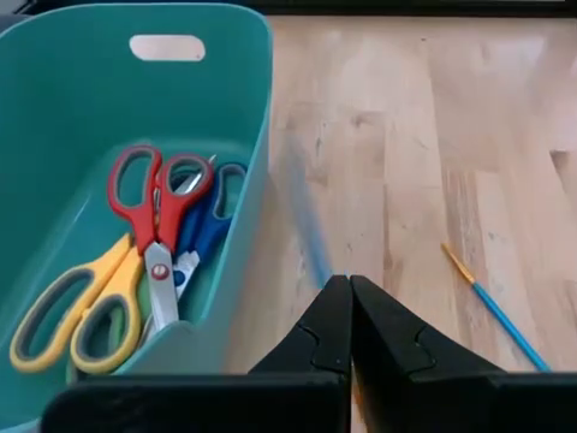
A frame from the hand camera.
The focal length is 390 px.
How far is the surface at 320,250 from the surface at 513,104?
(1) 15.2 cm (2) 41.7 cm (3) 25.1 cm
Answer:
(3) 25.1 cm
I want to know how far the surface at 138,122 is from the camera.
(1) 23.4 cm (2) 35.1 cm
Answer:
(2) 35.1 cm
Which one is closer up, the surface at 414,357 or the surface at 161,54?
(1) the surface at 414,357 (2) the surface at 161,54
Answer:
(1) the surface at 414,357
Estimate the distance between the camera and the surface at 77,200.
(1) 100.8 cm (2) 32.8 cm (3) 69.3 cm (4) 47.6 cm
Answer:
(2) 32.8 cm
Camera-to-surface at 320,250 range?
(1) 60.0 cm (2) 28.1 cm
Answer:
(2) 28.1 cm
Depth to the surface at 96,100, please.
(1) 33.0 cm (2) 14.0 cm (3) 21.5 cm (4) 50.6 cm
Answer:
(1) 33.0 cm
